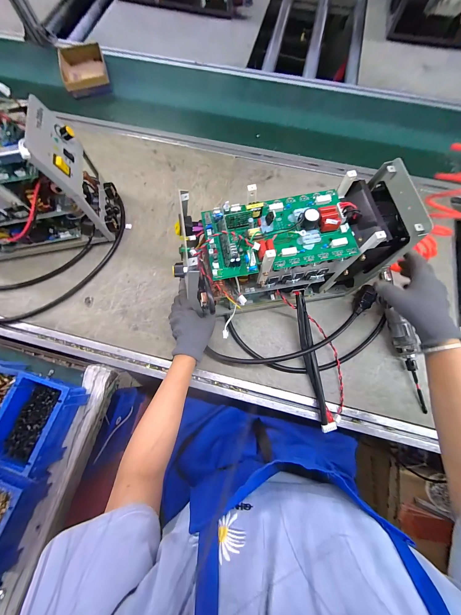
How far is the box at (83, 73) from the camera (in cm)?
74.0
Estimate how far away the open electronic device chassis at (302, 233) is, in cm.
41.7
